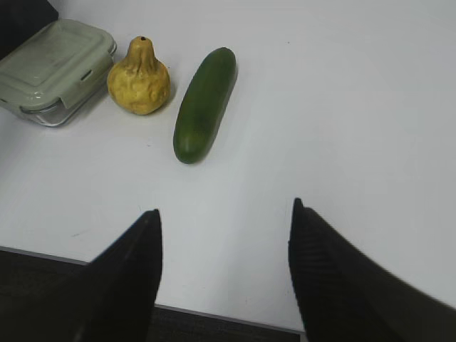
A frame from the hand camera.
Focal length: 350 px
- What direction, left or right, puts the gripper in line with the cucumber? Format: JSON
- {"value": "left"}
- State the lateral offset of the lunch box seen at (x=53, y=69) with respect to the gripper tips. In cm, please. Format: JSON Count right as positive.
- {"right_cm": -18.9}
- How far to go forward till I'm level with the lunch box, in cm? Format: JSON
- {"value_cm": 31.1}
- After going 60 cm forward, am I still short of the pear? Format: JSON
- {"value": false}
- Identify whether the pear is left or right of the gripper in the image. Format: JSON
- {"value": "left"}
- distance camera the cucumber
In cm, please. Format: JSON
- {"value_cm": 39.9}
